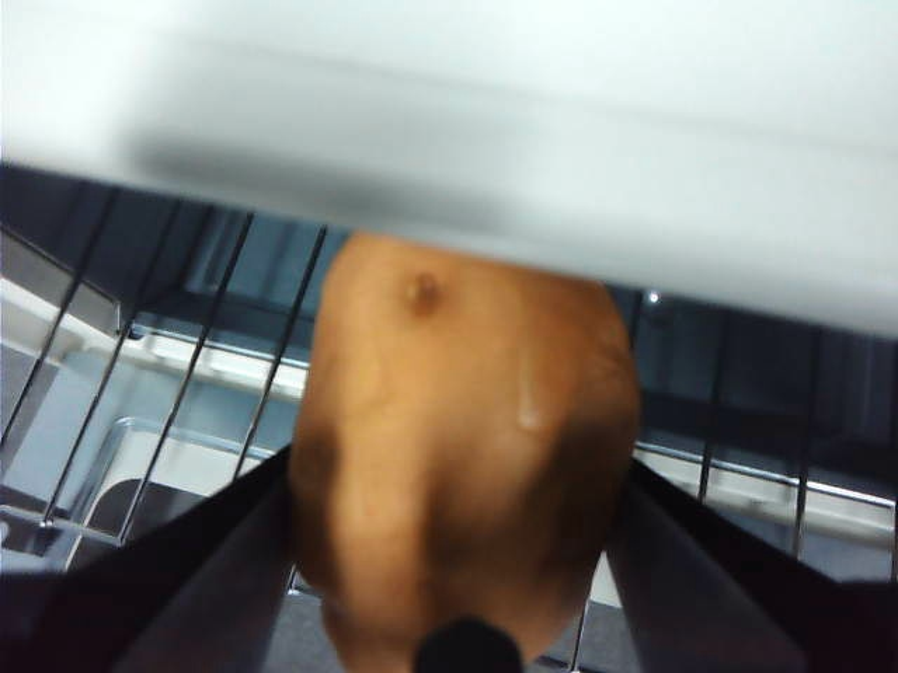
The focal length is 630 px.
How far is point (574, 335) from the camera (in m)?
0.093
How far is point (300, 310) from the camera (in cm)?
22.1
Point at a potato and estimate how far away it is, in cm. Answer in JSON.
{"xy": [466, 428], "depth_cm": 8.7}
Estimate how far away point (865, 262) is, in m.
0.049
